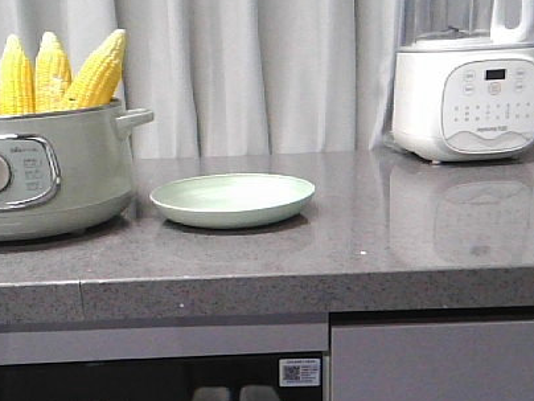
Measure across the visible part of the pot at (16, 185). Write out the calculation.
Actual size ≈ 12.2 cm
Opposite edges: (15, 117), (18, 239)
Apparent size = sqrt((18 - 15)^2 + (239 - 117)^2) = 122 px
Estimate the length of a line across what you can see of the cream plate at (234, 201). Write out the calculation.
Actual size ≈ 18.4 cm
Opposite edges: (152, 201), (308, 201)
Apparent size = 308 - 152 = 156 px
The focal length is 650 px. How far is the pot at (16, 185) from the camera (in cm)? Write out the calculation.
Depth = focal length * actual size / apparent size = 650 * 12.2 / 122 = 65.0 cm
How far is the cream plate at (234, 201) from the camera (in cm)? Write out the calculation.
Depth = focal length * actual size / apparent size = 650 * 18.4 / 156 = 76.7 cm
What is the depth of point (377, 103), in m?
1.162
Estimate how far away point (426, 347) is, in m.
0.623
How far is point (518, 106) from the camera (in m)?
0.955
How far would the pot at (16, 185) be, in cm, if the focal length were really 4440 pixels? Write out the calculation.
Depth = focal length * actual size / apparent size = 4440 * 12.2 / 122 = 444.0 cm
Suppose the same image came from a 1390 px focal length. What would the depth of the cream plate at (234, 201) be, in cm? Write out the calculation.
Depth = focal length * actual size / apparent size = 1390 * 18.4 / 156 = 163.9 cm
